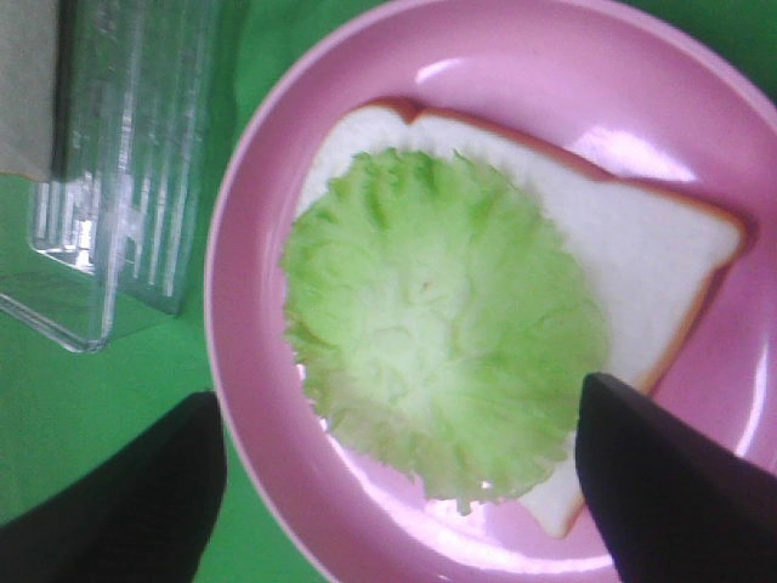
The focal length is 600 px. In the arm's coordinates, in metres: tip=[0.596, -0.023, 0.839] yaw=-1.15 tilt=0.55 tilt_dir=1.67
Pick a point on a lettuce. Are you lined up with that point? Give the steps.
Lettuce: pixel (446, 330)
Where the gripper would land: (501, 336)
Error right in the image ≈ -0.018 m
Error up in the image ≈ -0.001 m
Image right, in the arm's axes = (cos(yaw), sin(yaw)) = (cos(-1.15), sin(-1.15)) = (0.408, -0.913)
Image up, in the arm's axes = (-sin(yaw), cos(yaw)) = (0.913, 0.408)
Move = error right × image right + error up × image up = -0.018 × (0.408, -0.913) + (-0.001) × (0.913, 0.408) = (-0.008, 0.016) m
Goal = tip + move = (0.596, -0.023) + (-0.008, 0.016) = (0.588, -0.007) m
Distance to move = √((-0.008)² + 0.016²) = 0.018 m
Lined up (within 0.02 m)? 0.018 < 0.02, so yes
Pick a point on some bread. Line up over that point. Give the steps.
Bread: pixel (648, 245)
Where the gripper would land: (501, 336)
Error right in the image ≈ 0.037 m
Error up in the image ≈ 0.031 m
Image right, in the arm's axes = (cos(yaw), sin(yaw)) = (cos(-1.15), sin(-1.15)) = (0.408, -0.913)
Image up, in the arm's axes = (-sin(yaw), cos(yaw)) = (0.913, 0.408)
Move = error right × image right + error up × image up = 0.037 × (0.408, -0.913) + 0.031 × (0.913, 0.408) = (0.043, -0.021) m
Goal = tip + move = (0.596, -0.023) + (0.043, -0.021) = (0.639, -0.044) m
Distance to move = √(0.043² + (-0.021)²) = 0.048 m
Already lined up (within 0.02 m)? 0.048 ≥ 0.02, so no
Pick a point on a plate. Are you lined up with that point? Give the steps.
Plate: pixel (595, 78)
Where the gripper would land: (501, 336)
Error right in the image ≈ 0.017 m
Error up in the image ≈ 0.075 m
Image right, in the arm's axes = (cos(yaw), sin(yaw)) = (cos(-1.15), sin(-1.15)) = (0.408, -0.913)
Image up, in the arm's axes = (-sin(yaw), cos(yaw)) = (0.913, 0.408)
Move = error right × image right + error up × image up = 0.017 × (0.408, -0.913) + 0.075 × (0.913, 0.408) = (0.075, 0.015) m
Goal = tip + move = (0.596, -0.023) + (0.075, 0.015) = (0.671, -0.008) m
Distance to move = √(0.075² + 0.015²) = 0.076 m
Lined up (within 0.02 m)? 0.076 ≥ 0.02, so no
